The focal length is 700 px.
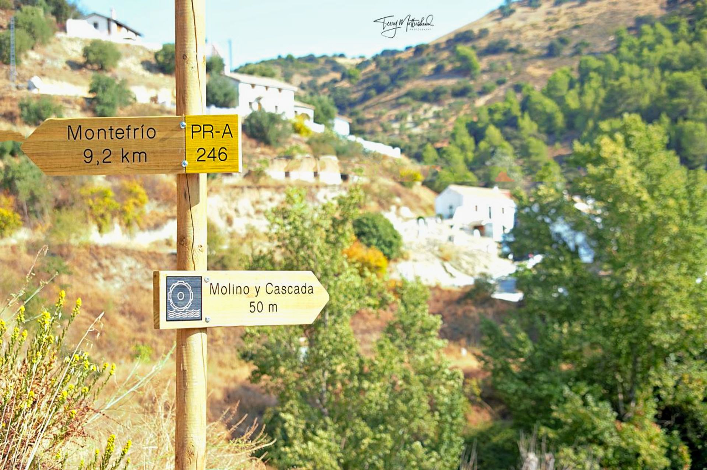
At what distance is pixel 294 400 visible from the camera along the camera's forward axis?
11266 mm

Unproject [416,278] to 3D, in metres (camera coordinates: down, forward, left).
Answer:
(0.88, 14.26, -1.28)

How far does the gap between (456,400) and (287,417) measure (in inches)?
134

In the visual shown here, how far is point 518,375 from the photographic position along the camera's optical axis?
15.4 m

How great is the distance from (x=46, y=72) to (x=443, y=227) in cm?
1989

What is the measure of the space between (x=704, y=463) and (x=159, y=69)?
32.6m

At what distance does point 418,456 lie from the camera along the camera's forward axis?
36.2 feet

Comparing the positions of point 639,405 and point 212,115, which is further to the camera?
point 639,405

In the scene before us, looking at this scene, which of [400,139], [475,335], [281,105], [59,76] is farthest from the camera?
[400,139]

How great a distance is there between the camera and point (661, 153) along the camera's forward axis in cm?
1600

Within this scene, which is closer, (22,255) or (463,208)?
(22,255)

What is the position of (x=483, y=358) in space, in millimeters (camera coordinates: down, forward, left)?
(2873, 16359, -3023)

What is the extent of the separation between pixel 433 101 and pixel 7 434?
76.3 m

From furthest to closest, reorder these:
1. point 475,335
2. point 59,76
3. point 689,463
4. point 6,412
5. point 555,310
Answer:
1. point 59,76
2. point 475,335
3. point 555,310
4. point 689,463
5. point 6,412

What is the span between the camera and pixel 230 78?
39.8 meters

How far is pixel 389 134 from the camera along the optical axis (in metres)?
68.6

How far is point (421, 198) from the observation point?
3922cm

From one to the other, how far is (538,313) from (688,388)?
369cm

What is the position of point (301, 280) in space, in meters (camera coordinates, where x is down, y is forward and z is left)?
(0.19, 2.88, 0.21)

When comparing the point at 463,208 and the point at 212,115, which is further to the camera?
the point at 463,208

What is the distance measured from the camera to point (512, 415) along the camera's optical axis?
1697cm

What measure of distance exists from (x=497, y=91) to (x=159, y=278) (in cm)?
7751

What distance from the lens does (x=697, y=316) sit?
1383cm
